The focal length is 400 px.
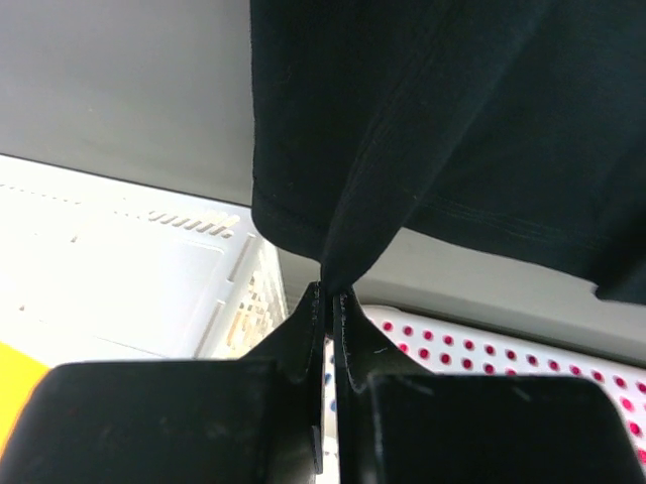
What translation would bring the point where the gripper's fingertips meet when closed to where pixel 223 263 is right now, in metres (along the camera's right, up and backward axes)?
(-0.048, 0.010, -0.028)

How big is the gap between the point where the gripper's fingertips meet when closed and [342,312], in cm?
3.8

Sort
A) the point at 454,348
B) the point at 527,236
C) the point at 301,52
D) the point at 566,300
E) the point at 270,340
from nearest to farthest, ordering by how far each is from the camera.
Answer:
the point at 270,340 < the point at 301,52 < the point at 527,236 < the point at 566,300 < the point at 454,348

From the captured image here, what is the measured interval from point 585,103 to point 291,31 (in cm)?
8.8

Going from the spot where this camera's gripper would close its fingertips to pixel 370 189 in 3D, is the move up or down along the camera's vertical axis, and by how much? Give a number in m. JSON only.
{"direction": "up", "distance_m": 0.036}

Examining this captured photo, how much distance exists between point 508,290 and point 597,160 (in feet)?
0.283

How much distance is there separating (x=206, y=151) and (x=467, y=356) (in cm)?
16.4

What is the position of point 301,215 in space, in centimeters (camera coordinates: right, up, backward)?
(-1.1, 1.2, -16.6)

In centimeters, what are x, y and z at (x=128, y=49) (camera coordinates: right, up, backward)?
(-7.0, 6.8, -13.7)

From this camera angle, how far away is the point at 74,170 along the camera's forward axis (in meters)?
0.209

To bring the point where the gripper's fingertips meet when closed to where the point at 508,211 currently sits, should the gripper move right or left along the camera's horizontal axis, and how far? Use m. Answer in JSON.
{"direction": "right", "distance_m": 0.068}

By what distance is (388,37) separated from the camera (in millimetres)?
108

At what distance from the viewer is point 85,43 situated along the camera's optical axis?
0.139 m

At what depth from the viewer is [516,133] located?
126 mm

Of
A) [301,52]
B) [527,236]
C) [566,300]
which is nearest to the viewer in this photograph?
[301,52]

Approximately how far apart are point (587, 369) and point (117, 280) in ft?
0.773

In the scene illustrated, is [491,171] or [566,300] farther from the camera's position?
[566,300]

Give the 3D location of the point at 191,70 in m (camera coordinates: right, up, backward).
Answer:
(-0.048, 0.061, -0.137)

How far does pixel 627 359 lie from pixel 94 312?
27.2 cm

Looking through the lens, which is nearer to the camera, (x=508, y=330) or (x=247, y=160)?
(x=247, y=160)

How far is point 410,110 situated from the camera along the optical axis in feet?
0.376

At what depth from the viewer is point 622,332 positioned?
7.79 inches

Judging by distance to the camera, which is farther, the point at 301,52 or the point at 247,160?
the point at 247,160

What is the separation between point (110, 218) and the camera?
7.50 inches

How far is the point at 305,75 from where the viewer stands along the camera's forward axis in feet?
0.408

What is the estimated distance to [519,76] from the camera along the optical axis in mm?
111

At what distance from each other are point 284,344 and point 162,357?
0.086 m
